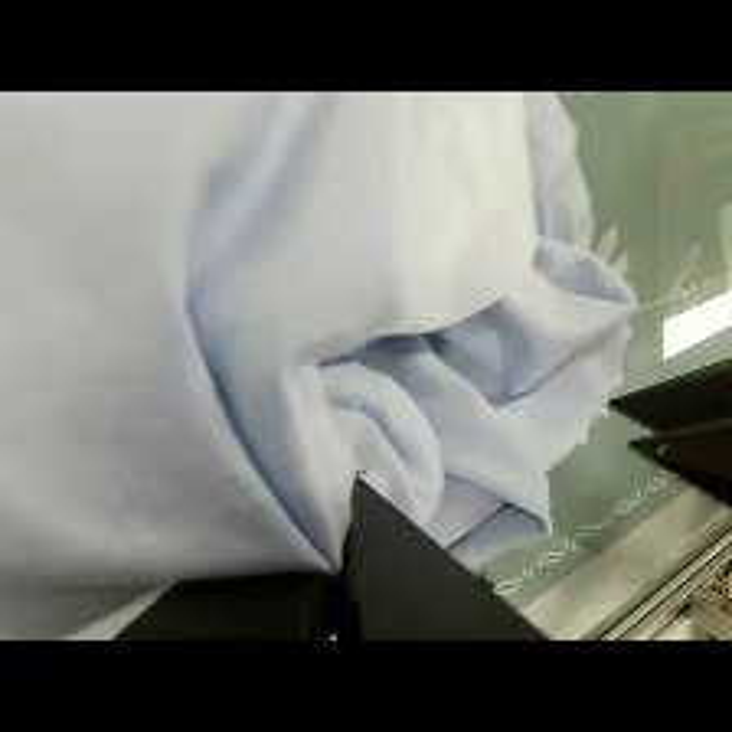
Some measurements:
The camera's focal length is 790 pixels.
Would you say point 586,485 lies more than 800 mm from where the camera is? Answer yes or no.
no

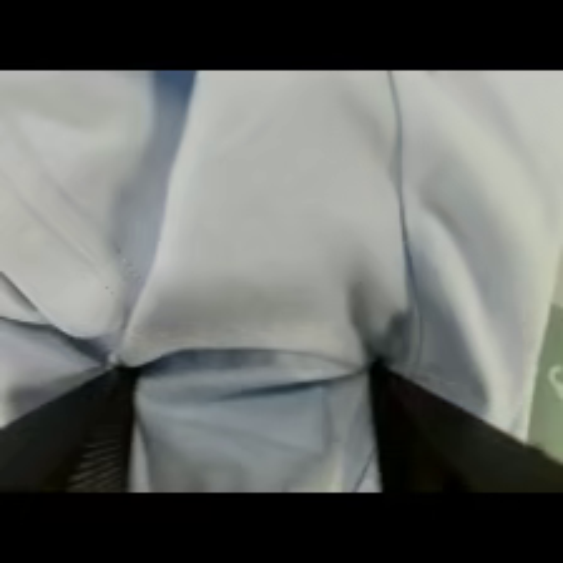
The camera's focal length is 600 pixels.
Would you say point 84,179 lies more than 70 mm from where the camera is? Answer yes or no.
yes

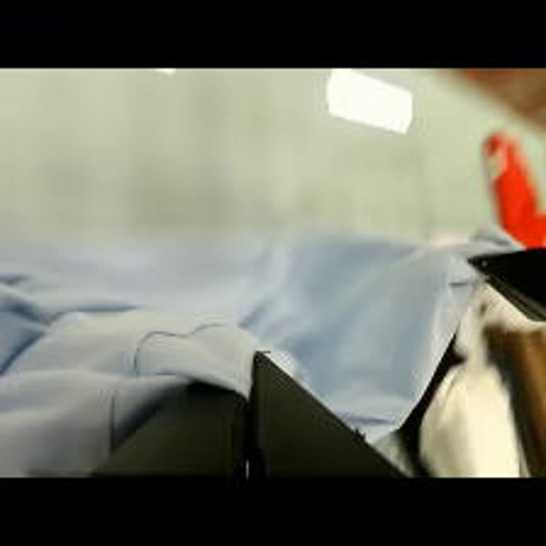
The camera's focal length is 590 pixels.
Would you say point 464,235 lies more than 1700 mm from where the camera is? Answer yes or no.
no

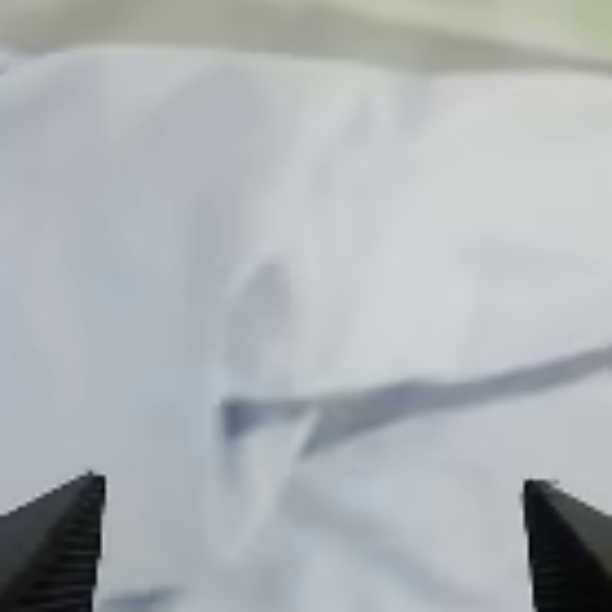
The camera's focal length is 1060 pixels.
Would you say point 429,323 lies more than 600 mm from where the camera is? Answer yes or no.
no

